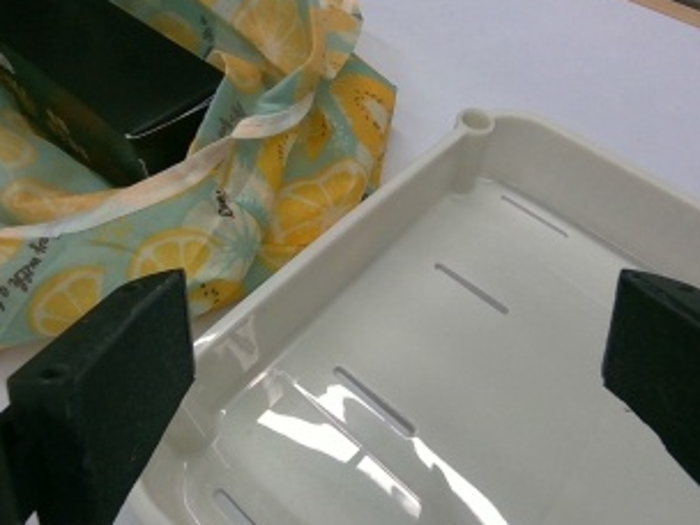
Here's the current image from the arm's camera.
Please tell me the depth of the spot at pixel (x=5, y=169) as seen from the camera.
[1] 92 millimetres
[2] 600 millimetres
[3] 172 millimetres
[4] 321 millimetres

[3] 172 millimetres

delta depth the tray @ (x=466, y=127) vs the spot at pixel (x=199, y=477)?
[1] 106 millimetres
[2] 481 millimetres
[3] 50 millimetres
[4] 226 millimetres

[3] 50 millimetres

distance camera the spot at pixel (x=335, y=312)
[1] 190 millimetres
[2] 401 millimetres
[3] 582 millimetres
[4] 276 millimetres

[1] 190 millimetres

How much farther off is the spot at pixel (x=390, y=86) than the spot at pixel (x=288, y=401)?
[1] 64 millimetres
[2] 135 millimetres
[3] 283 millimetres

[1] 64 millimetres

